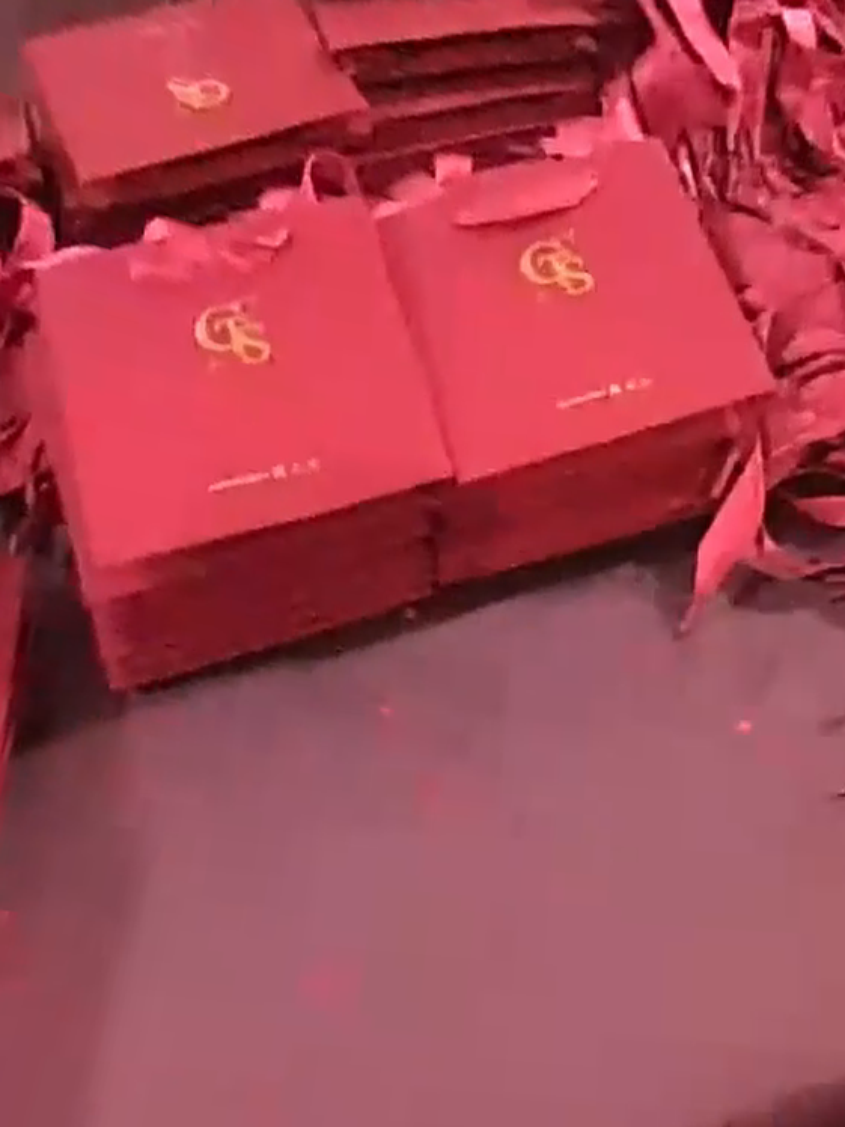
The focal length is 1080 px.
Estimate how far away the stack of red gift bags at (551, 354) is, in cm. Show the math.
Opposite edges: (573, 126), (666, 524)
Real span ≈ 18.8 cm
Span in pixels = √((666 - 573)² + (524 - 126)²) = 409 px
Distance from the camera = focal length × real span / span in pixels = 1080 × 18.8 / 409 = 49.6 cm
